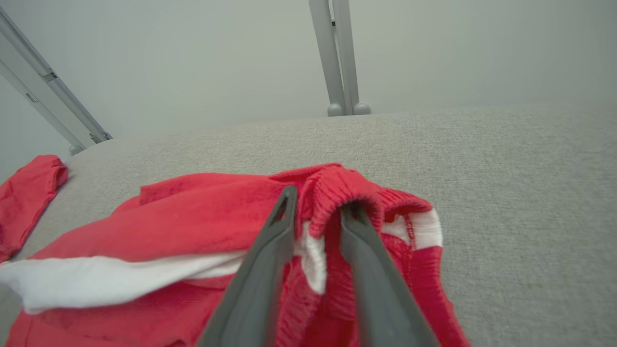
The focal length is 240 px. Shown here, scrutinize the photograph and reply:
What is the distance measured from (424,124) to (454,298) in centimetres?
17.8

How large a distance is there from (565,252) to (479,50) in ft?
1.45

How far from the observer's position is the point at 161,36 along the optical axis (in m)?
0.60

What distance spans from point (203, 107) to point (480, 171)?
739 mm

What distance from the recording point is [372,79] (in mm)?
520

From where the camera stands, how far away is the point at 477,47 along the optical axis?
42.2cm

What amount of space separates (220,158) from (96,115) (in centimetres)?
99.6

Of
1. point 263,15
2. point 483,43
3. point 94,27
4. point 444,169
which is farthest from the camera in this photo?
point 94,27

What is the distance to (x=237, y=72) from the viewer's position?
61.1 centimetres

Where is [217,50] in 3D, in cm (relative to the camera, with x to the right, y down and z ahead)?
(-22.8, -30.5, 58.8)

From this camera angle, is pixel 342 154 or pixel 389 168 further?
pixel 342 154

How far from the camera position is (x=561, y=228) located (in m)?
0.13

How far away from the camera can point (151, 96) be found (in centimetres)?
75.6

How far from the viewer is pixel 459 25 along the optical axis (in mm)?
409

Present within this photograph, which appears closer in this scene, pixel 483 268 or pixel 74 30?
pixel 483 268

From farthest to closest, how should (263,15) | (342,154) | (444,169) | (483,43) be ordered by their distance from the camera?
1. (263,15)
2. (483,43)
3. (342,154)
4. (444,169)

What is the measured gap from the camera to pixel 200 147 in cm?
31.8

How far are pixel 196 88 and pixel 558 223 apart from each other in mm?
775

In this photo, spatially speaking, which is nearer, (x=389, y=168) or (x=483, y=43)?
(x=389, y=168)

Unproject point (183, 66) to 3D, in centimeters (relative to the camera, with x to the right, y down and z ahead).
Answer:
(-34.5, -29.4, 64.7)

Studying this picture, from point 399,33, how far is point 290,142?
13.61 inches

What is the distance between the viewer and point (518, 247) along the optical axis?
0.13m

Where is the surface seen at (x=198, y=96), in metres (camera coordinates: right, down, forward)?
(-0.325, -0.227, 0.701)
